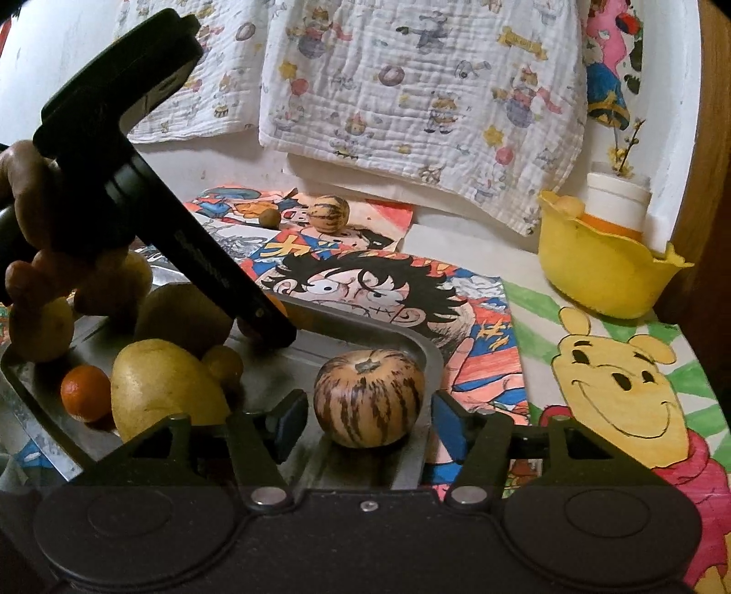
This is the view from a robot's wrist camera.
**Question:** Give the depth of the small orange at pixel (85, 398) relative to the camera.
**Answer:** 12.9 centimeters

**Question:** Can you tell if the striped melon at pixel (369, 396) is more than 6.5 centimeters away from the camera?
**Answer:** yes

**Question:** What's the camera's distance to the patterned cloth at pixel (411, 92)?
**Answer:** 39.9 centimeters

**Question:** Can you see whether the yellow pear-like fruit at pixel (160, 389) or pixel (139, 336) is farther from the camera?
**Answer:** pixel (139, 336)

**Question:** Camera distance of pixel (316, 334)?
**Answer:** 25.0 centimeters

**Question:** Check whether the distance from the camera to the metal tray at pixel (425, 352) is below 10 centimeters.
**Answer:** no

